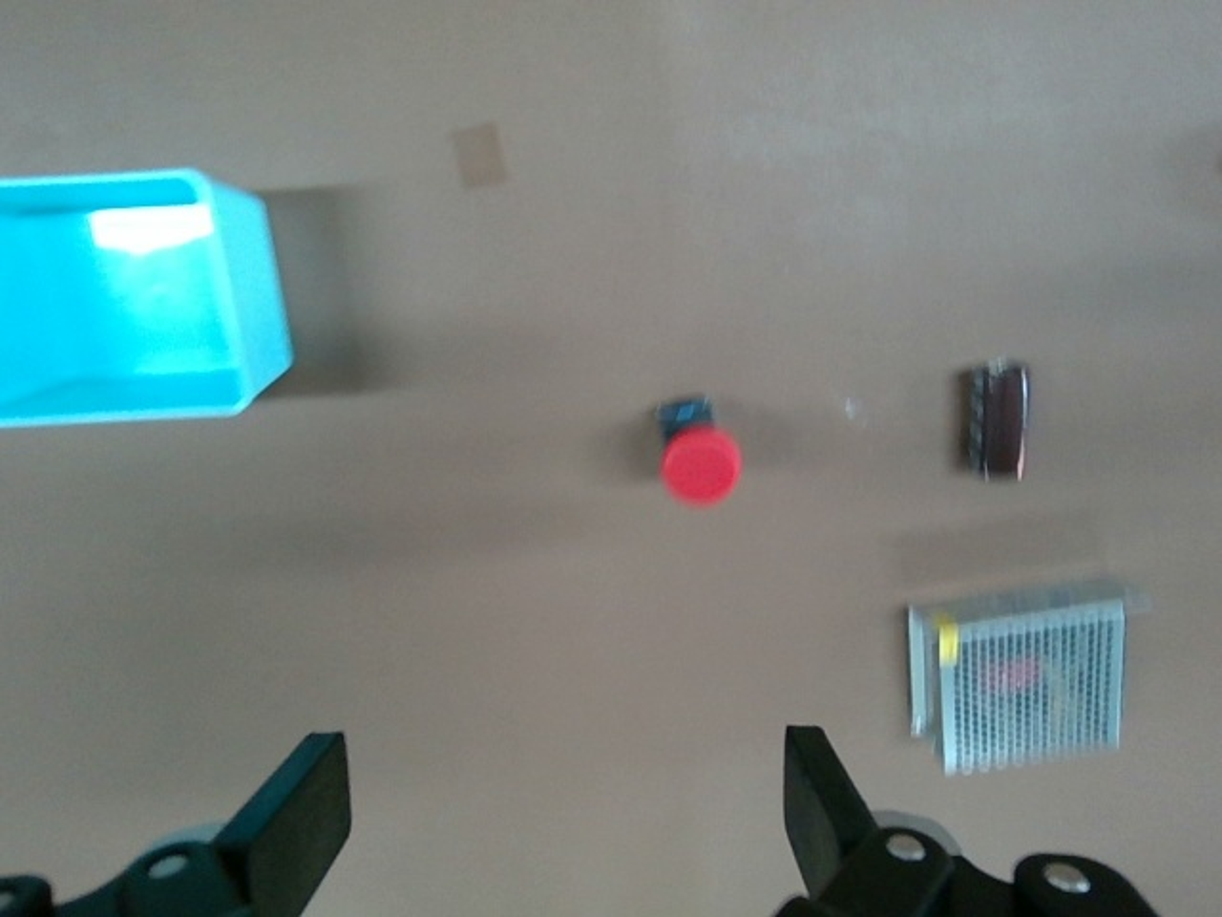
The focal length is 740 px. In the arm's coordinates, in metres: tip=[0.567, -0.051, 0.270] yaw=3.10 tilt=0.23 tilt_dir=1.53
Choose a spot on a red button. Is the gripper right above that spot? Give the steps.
Red button: at (701, 459)
Spot straight below the gripper: (598, 425)
Gap right in the picture ≈ 0.051 m
Gap up in the picture ≈ 0.003 m
Picture right, in the arm's axes = (cos(yaw), sin(yaw)) = (cos(3.10), sin(3.10)) = (-0.999, 0.042)
Picture up, in the arm's axes = (-sin(yaw), cos(yaw)) = (-0.042, -0.999)
Move = gap right · picture right + gap up · picture up = 0.051 · (-0.999, 0.042) + 0.003 · (-0.042, -0.999) = (-0.051, -0.001) m
Goal = tip + move = (0.567, -0.051) + (-0.051, -0.001) = (0.516, -0.052) m
Distance to move = √((-0.051)² + (-0.001)²) = 0.051 m
Lined up (within 0.02 m)? 0.051 ≥ 0.02, so no
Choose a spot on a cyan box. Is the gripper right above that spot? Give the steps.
Cyan box: at (142, 304)
Spot straight below the gripper: (598, 425)
Gap right in the picture ≈ -0.248 m
Gap up in the picture ≈ 0.074 m
Picture right, in the arm's axes = (cos(yaw), sin(yaw)) = (cos(3.10), sin(3.10)) = (-0.999, 0.042)
Picture up, in the arm's axes = (-sin(yaw), cos(yaw)) = (-0.042, -0.999)
Move = gap right · picture right + gap up · picture up = -0.248 · (-0.999, 0.042) + 0.074 · (-0.042, -0.999) = (0.245, -0.084) m
Goal = tip + move = (0.567, -0.051) + (0.245, -0.084) = (0.812, -0.135) m
Distance to move = √(0.245² + (-0.084)²) = 0.259 m
Lined up (within 0.02 m)? 0.259 ≥ 0.02, so no
